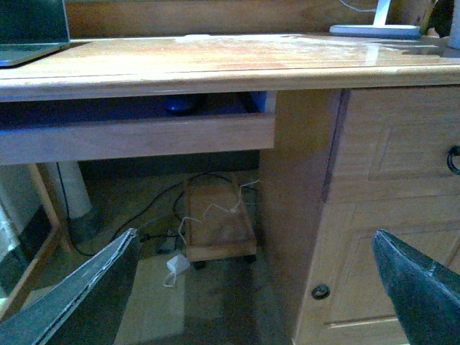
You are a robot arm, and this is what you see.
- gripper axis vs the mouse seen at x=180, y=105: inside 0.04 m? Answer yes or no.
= No
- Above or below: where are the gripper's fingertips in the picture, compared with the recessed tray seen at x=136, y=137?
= Below
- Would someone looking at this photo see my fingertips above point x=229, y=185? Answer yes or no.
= No
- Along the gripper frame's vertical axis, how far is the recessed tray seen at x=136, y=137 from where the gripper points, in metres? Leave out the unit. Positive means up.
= -0.071
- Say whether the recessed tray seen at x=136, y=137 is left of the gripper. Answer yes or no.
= Yes
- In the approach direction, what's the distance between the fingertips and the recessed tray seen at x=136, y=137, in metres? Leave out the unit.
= 0.266
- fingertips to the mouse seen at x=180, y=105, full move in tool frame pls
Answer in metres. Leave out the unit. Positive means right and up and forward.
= [-0.073, -0.036, 0.289]
